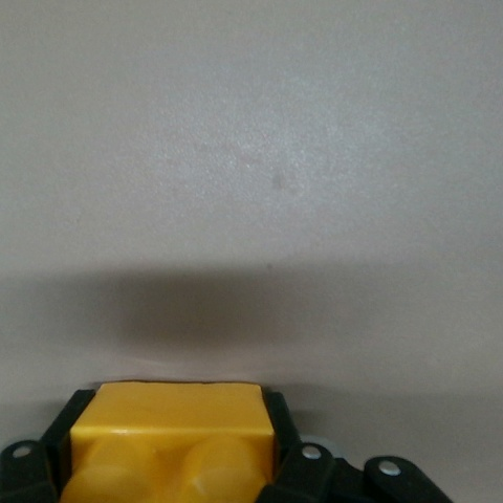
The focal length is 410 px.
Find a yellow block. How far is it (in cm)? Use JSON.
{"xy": [153, 442], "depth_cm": 12.0}
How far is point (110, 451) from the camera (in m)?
0.115
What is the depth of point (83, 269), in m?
0.159
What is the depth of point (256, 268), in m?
0.155
